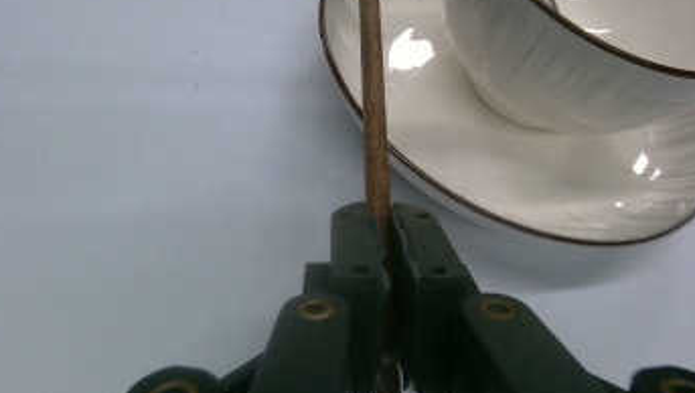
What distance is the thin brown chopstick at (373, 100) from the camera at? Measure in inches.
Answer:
About 5.1 in
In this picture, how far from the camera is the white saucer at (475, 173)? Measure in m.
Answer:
About 0.185 m
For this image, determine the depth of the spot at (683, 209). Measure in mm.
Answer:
About 170 mm
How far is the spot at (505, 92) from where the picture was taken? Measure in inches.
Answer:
About 6.8 in
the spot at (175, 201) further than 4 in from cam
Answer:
Yes
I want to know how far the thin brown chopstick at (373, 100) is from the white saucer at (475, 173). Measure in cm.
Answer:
About 7.4 cm
